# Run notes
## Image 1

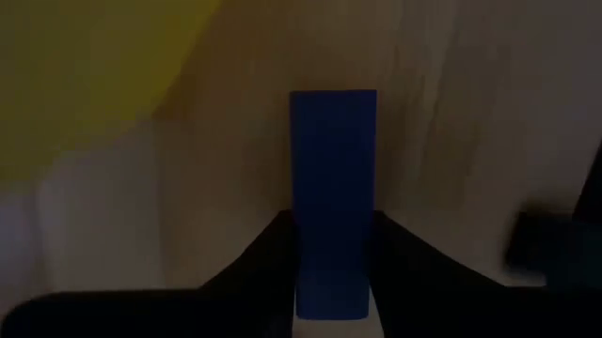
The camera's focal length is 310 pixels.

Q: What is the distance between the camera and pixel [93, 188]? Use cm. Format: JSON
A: {"answer_cm": 11.4}
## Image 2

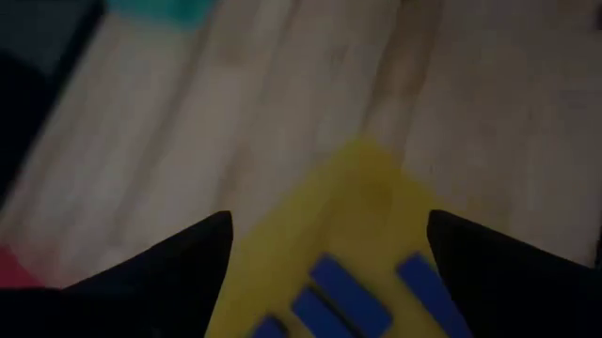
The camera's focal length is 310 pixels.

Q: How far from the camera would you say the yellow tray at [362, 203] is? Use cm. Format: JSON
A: {"answer_cm": 28.5}
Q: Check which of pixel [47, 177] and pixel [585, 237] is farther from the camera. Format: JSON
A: {"answer": "pixel [47, 177]"}
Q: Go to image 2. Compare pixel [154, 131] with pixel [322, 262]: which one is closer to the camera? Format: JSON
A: {"answer": "pixel [322, 262]"}
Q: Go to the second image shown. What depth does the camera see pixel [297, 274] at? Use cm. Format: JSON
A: {"answer_cm": 28.5}
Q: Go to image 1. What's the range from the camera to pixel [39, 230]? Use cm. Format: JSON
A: {"answer_cm": 12.0}
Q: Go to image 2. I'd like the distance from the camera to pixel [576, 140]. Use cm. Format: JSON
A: {"answer_cm": 24.5}
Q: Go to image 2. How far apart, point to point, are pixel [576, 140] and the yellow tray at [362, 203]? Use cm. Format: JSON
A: {"answer_cm": 18.0}
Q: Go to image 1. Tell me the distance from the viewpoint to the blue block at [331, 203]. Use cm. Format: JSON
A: {"answer_cm": 9.1}
